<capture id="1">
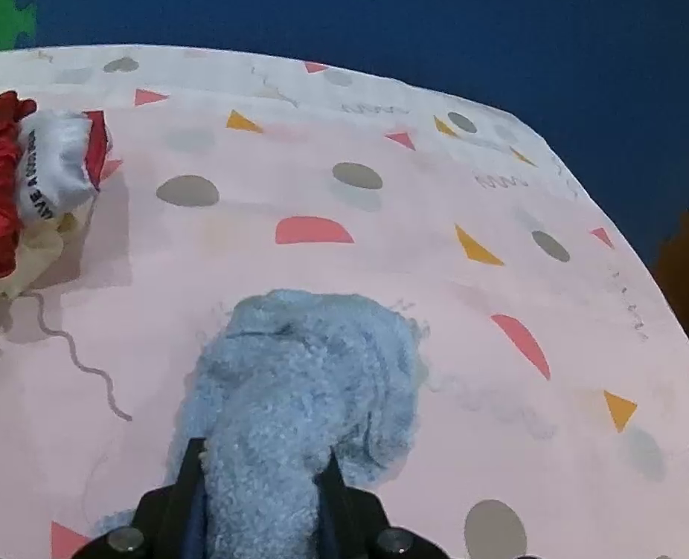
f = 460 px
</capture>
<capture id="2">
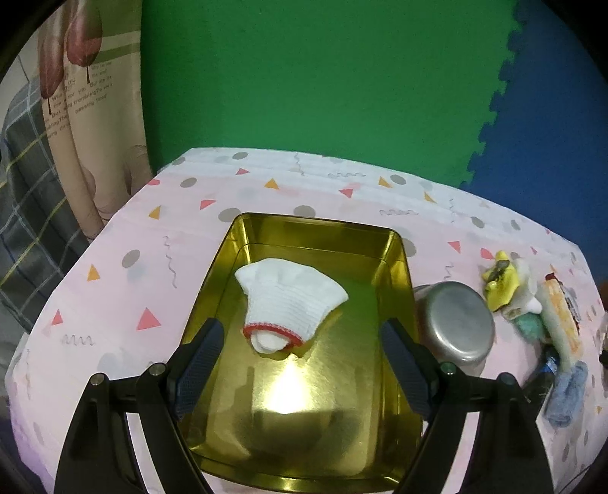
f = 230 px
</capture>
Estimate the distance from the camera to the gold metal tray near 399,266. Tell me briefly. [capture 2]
Maybe 21.9cm.
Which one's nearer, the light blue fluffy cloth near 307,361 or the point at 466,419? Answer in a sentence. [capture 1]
That's the light blue fluffy cloth near 307,361.
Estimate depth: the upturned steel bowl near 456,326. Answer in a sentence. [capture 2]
It's 17.3cm away.
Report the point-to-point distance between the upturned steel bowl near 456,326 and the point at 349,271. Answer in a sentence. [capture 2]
It's about 13.0cm.
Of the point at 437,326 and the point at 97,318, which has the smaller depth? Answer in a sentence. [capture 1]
The point at 97,318 is closer to the camera.
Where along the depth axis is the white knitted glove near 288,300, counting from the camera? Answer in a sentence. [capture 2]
I'd estimate 19.3cm.
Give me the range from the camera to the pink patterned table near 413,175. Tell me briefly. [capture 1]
Looks like 30.4cm.
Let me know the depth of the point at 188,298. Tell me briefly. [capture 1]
Approximately 17.0cm.
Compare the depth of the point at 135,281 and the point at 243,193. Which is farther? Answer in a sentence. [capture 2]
The point at 243,193 lies farther out.
